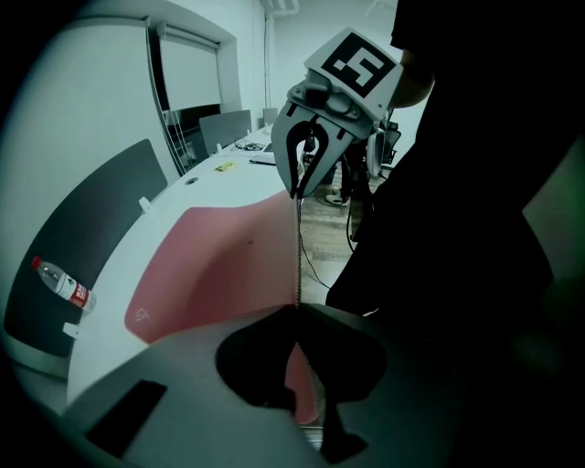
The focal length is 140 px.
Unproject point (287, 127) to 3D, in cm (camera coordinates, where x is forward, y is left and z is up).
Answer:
(13.5, 0.9, 12.5)

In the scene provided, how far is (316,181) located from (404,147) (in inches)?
141.98

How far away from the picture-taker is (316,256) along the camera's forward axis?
1.209 m

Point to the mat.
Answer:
[220, 265]

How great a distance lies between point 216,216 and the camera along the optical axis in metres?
0.364

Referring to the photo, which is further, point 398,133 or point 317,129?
point 398,133

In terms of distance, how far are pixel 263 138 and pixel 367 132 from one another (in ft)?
3.978

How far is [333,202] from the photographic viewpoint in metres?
1.650

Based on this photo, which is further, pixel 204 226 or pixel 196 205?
pixel 196 205

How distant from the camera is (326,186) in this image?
1.970 metres

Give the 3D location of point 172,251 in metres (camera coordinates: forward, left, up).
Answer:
(0.288, 0.319, -0.043)

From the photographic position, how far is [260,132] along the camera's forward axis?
1208mm

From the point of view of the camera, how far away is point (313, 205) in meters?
1.663

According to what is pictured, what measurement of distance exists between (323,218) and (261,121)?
162.4 centimetres

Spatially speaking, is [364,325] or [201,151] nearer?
[364,325]

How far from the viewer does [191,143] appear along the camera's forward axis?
0.846m

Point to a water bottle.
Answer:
(64, 283)

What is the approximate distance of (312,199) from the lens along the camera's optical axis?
173.6 centimetres

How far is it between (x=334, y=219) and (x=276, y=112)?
199.6 centimetres
